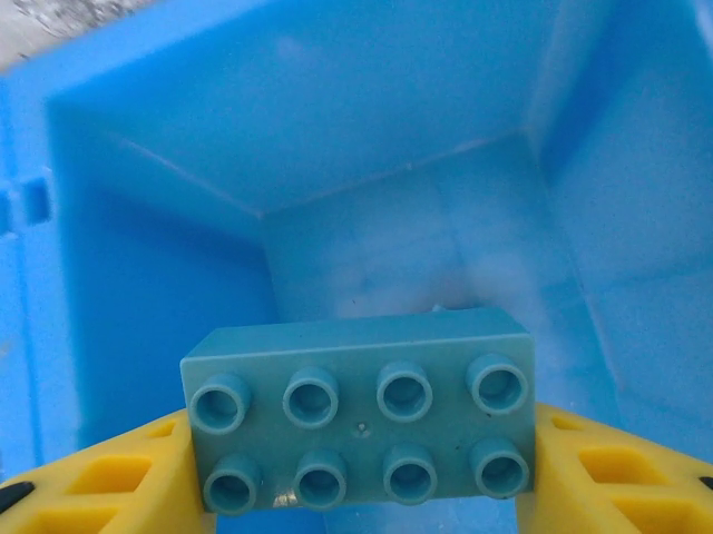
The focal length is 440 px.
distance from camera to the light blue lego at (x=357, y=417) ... 76 millimetres.
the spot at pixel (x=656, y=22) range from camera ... 83 millimetres.
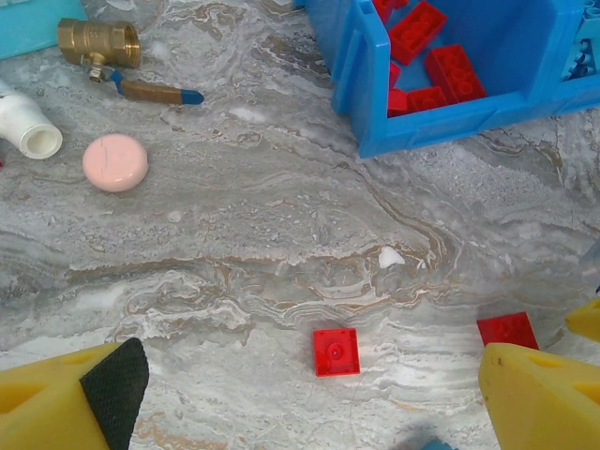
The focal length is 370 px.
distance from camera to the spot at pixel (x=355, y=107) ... 307 millimetres.
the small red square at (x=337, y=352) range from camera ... 266 millimetres.
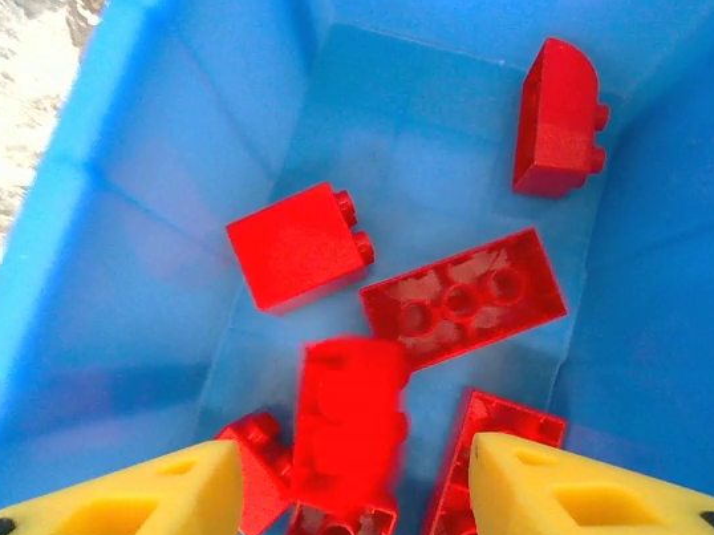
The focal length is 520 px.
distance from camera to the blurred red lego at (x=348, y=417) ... 148 millimetres.
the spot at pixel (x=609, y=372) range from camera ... 155 millimetres.
